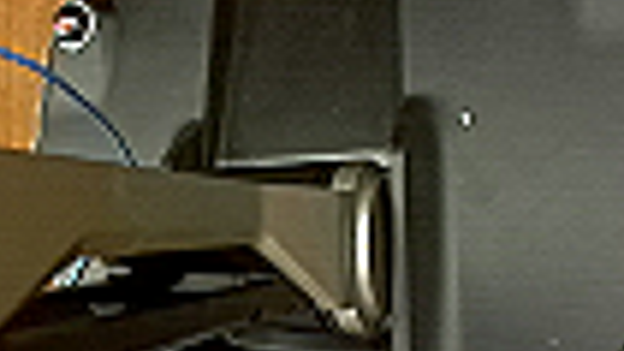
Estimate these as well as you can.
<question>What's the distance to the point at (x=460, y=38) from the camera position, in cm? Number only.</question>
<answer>41.5</answer>
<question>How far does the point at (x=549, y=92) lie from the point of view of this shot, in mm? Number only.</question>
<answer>384</answer>
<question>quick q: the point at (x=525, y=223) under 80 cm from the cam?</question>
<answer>yes</answer>
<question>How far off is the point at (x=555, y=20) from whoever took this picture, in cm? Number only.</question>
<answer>39.2</answer>
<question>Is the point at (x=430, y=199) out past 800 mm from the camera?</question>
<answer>no</answer>
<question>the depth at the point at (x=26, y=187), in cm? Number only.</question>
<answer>14.9</answer>
